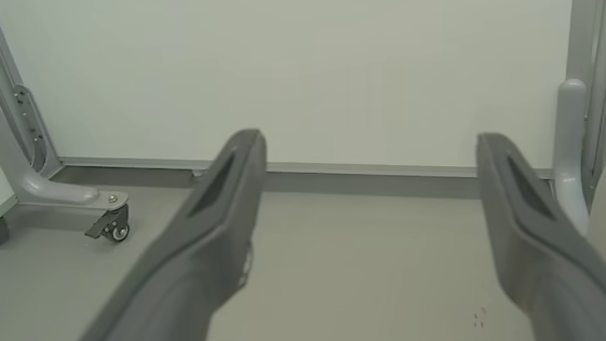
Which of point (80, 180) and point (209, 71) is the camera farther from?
point (80, 180)
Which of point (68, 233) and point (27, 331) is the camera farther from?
point (68, 233)
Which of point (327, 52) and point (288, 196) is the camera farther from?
point (288, 196)
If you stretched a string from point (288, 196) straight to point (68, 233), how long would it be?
about 40.5 cm
